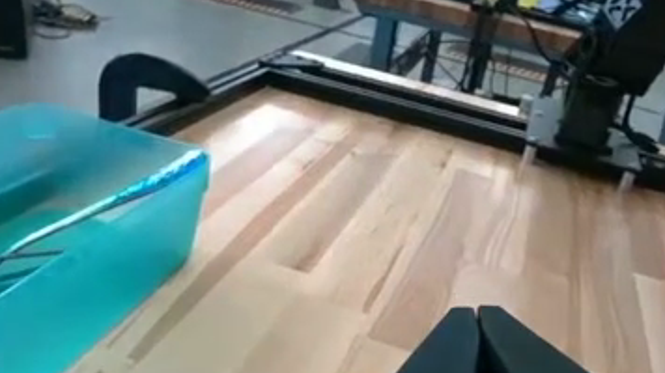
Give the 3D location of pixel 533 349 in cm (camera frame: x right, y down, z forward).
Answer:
(2.8, 2.3, 8.1)

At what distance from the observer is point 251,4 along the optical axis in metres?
5.38

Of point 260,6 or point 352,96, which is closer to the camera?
point 352,96

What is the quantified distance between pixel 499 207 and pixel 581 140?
0.18m

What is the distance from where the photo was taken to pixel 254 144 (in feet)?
1.87

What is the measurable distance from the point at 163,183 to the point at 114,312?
0.259 feet

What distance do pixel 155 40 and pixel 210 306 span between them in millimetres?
3967

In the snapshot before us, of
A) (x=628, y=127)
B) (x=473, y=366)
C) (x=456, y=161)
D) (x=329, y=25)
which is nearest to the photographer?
(x=473, y=366)

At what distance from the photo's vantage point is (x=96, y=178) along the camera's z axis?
414mm

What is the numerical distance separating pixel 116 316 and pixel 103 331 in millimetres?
10

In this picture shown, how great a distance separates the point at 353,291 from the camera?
0.38 metres

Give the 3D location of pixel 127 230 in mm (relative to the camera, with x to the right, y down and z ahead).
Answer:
(-97, 22, 310)

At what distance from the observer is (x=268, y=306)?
1.168 feet

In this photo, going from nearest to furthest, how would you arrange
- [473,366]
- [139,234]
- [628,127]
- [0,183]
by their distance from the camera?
[473,366], [139,234], [0,183], [628,127]

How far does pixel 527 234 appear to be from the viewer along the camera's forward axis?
1.580 feet

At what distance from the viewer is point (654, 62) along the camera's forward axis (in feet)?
1.88

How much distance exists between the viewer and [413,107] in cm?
68.6

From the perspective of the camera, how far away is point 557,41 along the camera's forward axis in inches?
63.20

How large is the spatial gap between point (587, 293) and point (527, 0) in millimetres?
1458

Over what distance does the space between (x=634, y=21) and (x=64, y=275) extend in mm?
526

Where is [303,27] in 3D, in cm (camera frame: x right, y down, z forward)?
(-20.2, -123.9, 491.3)

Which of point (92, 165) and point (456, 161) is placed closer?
point (92, 165)

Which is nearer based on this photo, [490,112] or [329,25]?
[490,112]
